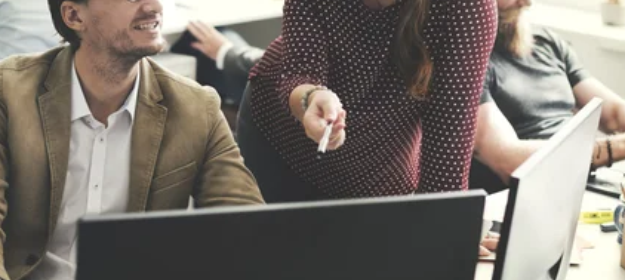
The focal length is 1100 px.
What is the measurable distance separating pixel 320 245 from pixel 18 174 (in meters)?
0.81

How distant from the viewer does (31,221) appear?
72.7 inches

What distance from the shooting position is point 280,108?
2.28 metres

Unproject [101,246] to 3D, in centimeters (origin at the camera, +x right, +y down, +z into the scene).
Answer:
(-21, 11, 108)

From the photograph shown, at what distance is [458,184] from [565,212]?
37 centimetres

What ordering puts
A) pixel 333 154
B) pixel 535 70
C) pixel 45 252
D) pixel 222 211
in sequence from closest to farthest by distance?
pixel 222 211, pixel 45 252, pixel 333 154, pixel 535 70

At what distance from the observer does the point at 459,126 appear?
203 centimetres

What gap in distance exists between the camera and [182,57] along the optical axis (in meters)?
4.06

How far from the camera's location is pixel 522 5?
2.71 metres

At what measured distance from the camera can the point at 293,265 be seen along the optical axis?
3.89ft

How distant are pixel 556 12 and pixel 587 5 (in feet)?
0.43

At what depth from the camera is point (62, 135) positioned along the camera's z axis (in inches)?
72.7

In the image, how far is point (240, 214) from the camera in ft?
3.72

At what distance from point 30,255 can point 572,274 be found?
0.99m

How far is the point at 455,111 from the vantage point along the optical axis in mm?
2023

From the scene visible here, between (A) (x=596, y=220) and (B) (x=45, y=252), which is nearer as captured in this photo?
(B) (x=45, y=252)

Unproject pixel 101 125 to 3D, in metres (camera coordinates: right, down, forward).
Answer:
(-0.36, -0.03, 1.89)

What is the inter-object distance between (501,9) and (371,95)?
709 mm

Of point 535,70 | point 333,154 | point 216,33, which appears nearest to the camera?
point 333,154

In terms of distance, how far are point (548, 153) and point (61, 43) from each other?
983 millimetres

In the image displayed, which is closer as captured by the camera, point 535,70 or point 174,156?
point 174,156

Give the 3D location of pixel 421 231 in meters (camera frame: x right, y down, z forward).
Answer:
(0.12, 0.10, 1.23)
